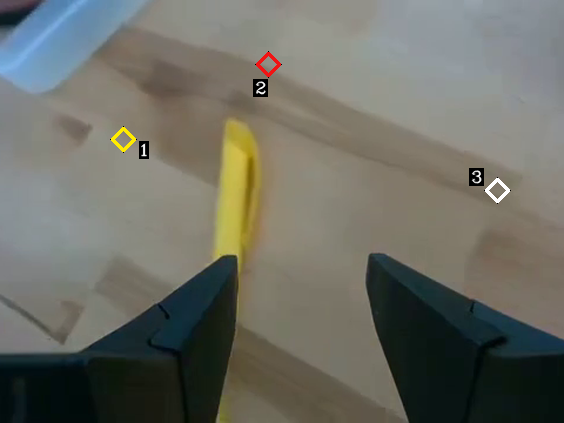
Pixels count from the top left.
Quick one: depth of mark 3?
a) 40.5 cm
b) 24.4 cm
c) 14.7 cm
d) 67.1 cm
c
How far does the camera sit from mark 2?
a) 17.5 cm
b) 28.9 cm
a
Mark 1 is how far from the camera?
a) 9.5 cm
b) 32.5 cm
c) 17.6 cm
c
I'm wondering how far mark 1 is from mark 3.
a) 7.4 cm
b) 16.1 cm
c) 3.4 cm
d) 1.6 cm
b
